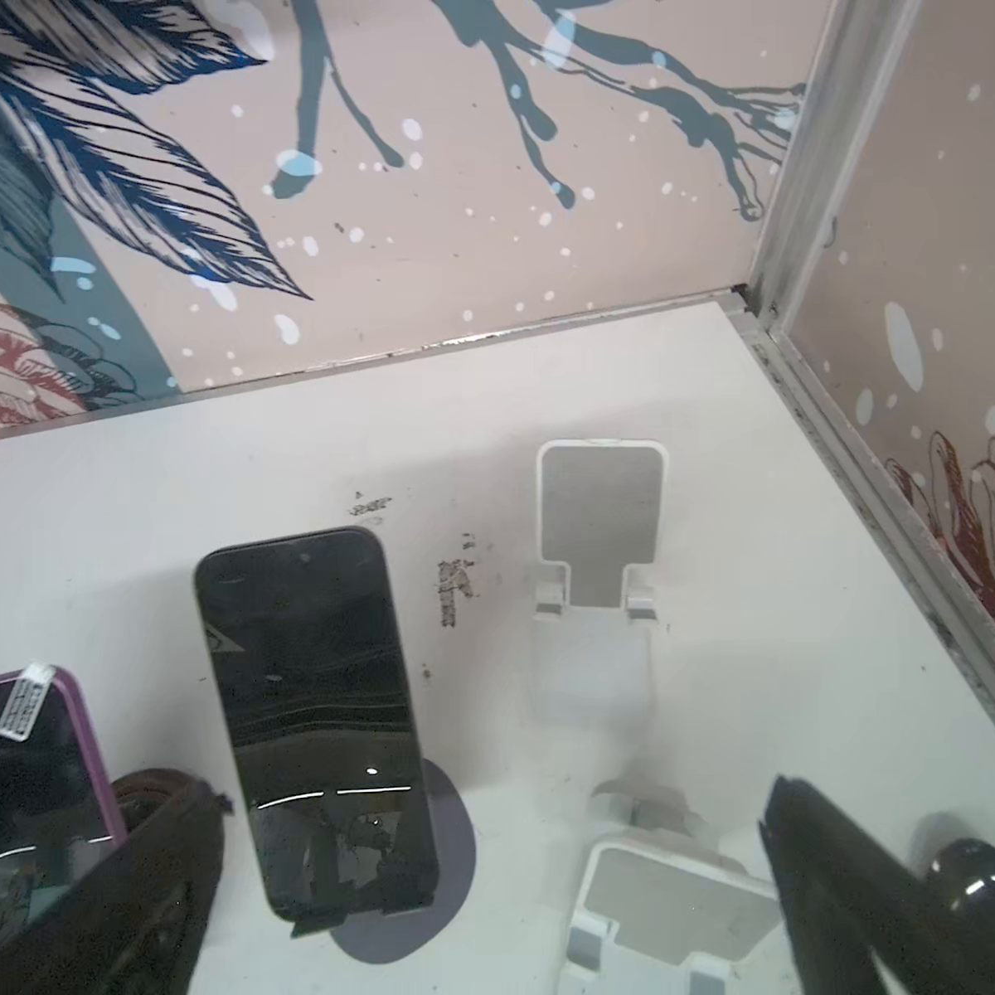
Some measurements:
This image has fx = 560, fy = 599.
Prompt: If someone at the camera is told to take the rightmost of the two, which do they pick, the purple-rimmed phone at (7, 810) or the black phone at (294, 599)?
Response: The black phone.

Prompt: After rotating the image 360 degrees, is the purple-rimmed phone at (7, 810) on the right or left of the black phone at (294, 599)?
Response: Left.

